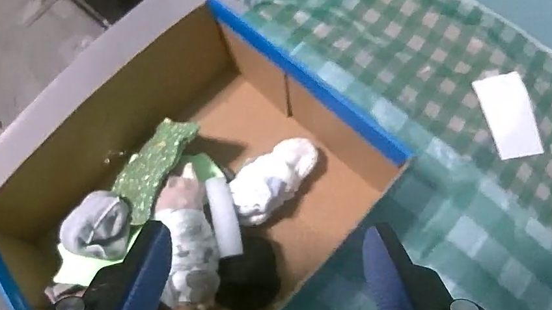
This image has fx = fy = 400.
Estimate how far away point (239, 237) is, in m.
0.31
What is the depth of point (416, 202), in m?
0.36
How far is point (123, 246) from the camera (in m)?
0.32
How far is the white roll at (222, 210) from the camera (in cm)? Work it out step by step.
Real size ≈ 7.0 cm
Edges: (214, 176), (233, 257)
Apparent size = √((233 − 214)² + (257 − 176)²) = 83 px
Depth = focal length × real size / apparent size = 400 × 7.0 / 83 = 33.7 cm
